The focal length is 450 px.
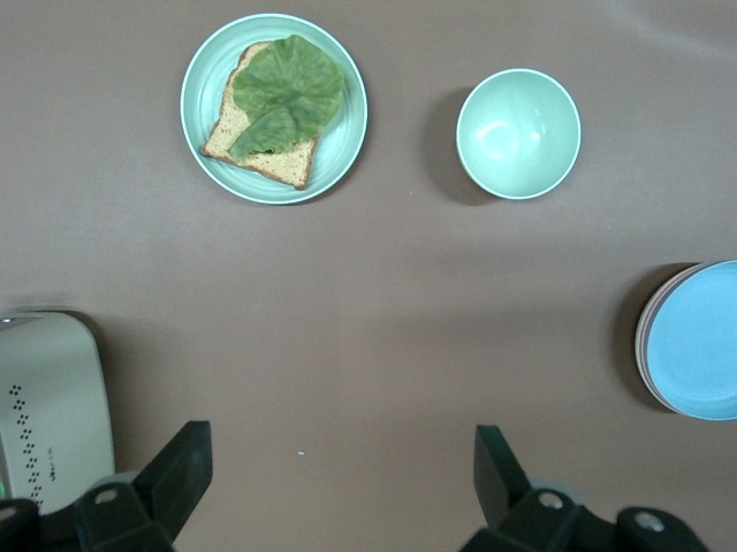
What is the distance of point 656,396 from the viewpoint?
0.544 meters

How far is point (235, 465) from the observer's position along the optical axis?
1.777 feet

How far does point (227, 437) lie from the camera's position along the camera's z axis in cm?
53.7

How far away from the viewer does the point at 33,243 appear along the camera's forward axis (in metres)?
0.498

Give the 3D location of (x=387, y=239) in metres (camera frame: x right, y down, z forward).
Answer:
(0.018, -0.048, 0.525)

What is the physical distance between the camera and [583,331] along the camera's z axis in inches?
21.81

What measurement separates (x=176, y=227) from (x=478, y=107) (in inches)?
14.33

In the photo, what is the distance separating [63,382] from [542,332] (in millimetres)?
528

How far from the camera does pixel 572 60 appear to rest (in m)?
0.516

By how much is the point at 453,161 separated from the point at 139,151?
35.5 centimetres

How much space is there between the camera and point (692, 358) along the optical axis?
21.70 inches

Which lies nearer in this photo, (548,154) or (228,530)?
(548,154)

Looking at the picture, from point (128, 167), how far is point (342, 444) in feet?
1.339

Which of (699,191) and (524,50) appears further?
(699,191)

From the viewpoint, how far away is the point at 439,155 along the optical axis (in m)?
0.518

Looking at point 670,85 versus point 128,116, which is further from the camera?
point 670,85

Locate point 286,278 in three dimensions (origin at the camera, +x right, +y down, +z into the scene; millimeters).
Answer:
(-100, -2, 522)
